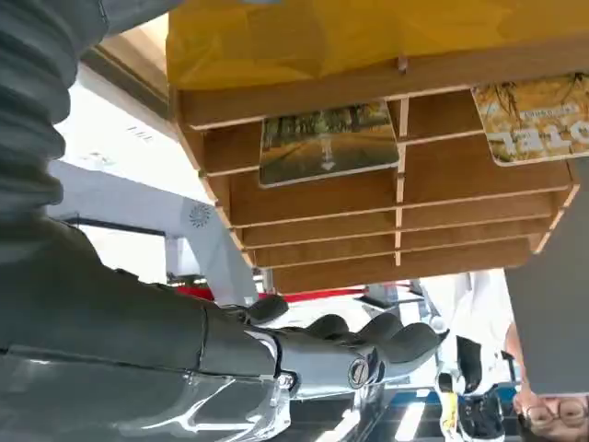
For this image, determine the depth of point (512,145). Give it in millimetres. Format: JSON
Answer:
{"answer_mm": 144}
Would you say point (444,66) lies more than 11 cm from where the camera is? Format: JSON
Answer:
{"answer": true}
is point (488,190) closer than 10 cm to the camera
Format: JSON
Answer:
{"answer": false}
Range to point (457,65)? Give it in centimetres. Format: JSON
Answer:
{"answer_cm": 16.0}
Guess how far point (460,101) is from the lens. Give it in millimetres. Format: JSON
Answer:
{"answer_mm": 185}
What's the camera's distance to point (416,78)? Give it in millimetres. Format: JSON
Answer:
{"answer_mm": 162}
